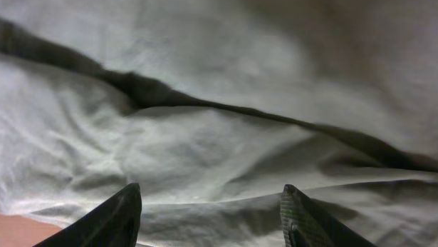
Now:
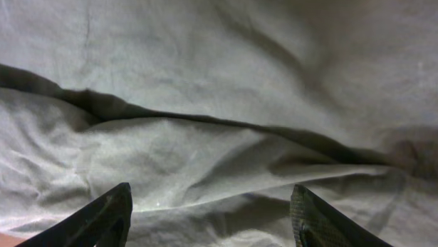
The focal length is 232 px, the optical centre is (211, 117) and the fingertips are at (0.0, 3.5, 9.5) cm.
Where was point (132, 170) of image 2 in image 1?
[171, 160]
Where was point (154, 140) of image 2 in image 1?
[198, 130]
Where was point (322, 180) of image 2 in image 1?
[372, 184]
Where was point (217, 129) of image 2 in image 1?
[264, 123]
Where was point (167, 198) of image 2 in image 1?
[206, 192]
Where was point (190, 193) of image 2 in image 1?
[229, 188]
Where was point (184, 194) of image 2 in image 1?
[222, 189]
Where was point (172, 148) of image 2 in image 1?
[216, 139]
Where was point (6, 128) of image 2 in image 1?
[48, 106]
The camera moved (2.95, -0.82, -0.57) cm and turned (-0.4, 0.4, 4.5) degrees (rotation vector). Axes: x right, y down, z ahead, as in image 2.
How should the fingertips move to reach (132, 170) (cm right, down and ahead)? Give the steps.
Same point in image 1: (171, 160)
Lens distortion: small
Corrected for the turn = (171, 160) rotated by (0.4, -0.4, -4.5) degrees = (173, 161)
Parallax in x = 173 - 132 = 41 px
Pixels from centre = 173 - 211 = -38 px
Depth = (focal length * move right - pixels from centre * move ahead) / parallax = (232 * 2.95 - (-38) * (-0.57)) / 41 = (684.4 - 21.66) / 41 = 662.74 / 41 = 16.2 cm
Right of the camera = (x - centre x) * depth / focal length = (132 - 211) * 16.2 / 232 = -5.5 cm
Down from the camera = (y - centre y) * depth / focal length = (170 - 117) * 16.2 / 232 = 3.7 cm
Offset = (right, down, depth) - fingertips = (-5.5, 3.7, 16.2) - (0.0, 3.5, 9.5) = (-5.5, 0.2, 6.7) cm
Between the fingers? no
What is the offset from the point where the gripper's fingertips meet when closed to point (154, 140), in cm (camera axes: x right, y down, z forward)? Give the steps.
Same point in image 1: (198, 130)
Lens distortion: small
Corrected for the turn = (198, 130) rotated by (0.4, -0.4, -4.5) degrees = (197, 129)
Parallax in x = 197 - 154 = 43 px
Pixels from centre = 197 - 211 = -14 px
Depth = (focal length * move right - pixels from centre * move ahead) / parallax = (232 * 2.95 - (-14) * (-0.57)) / 43 = (684.4 - 7.98) / 43 = 676.42 / 43 = 15.7 cm
Right of the camera = (x - centre x) * depth / focal length = (154 - 211) * 15.7 / 232 = -3.9 cm
Down from the camera = (y - centre y) * depth / focal length = (140 - 117) * 15.7 / 232 = 1.6 cm
Offset = (right, down, depth) - fingertips = (-3.9, 1.6, 15.7) - (0.0, 3.5, 9.5) = (-3.9, -1.9, 6.2) cm
Between the fingers? no
